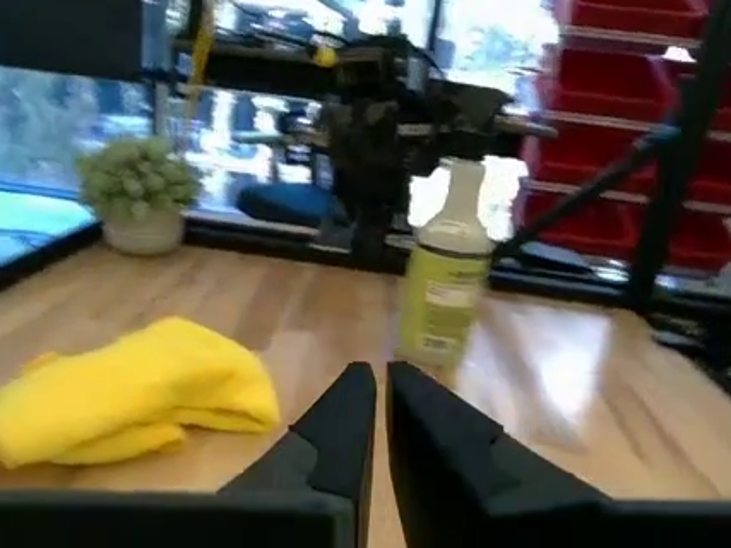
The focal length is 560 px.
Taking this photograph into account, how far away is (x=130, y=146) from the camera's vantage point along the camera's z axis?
65.0cm

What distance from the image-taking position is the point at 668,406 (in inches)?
20.35

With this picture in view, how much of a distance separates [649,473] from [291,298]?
0.383m

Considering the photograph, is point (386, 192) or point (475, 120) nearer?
point (475, 120)

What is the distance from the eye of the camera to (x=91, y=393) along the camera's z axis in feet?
1.053

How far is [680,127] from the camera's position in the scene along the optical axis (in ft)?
2.268

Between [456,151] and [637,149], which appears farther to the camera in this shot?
[637,149]

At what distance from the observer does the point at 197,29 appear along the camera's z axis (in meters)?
1.082

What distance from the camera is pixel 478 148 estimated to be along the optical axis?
542mm

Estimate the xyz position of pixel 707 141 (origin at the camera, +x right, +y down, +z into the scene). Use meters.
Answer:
(0.409, -0.158, 0.692)

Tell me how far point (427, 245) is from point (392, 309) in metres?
0.174

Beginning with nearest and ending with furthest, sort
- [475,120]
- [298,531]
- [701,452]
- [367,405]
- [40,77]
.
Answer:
[298,531], [367,405], [701,452], [475,120], [40,77]

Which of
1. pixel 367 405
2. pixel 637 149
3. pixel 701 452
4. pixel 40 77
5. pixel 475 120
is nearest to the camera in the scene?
pixel 367 405

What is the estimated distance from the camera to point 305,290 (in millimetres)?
665

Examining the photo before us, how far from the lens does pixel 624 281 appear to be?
77.6 cm

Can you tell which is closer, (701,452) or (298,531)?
(298,531)

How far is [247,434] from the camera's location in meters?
0.380

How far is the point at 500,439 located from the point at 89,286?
0.595 metres

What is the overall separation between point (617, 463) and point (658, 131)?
46.4 centimetres

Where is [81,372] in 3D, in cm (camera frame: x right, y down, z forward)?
(-17.9, 6.2, 33.5)

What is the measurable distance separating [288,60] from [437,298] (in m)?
0.828

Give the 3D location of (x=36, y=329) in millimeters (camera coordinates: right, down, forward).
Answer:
(-294, 50, 474)

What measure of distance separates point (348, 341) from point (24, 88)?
3.652 m
